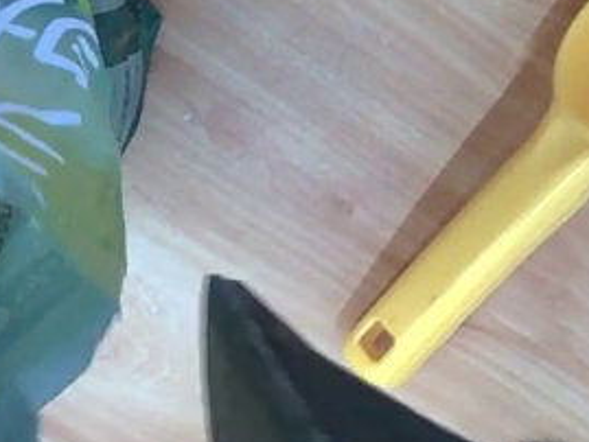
**Question:** Give an estimate of the distance between the point at (366,364) and the point at (139,388). Use mm. Answer in a sentence.
**Answer:** My estimate is 86 millimeters.

**Question:** Find the depth of the point at (366,412). Use mm. Tell me briefly.
**Answer:** Roughly 94 millimeters.

**Question:** What's the depth to the point at (307,163), in mm? Tell me briefly.
**Answer:** Close to 339 millimeters.

**Question:** For the point at (263,77) and the point at (377,403), whose distance to the camera is larger? Answer in a sentence.
**Answer:** The point at (263,77) is further away.

**Question:** how far away is the point at (139,388) from the camera in this shot
Use mm. Tell me briefly.
**Answer:** 361 millimeters or so.

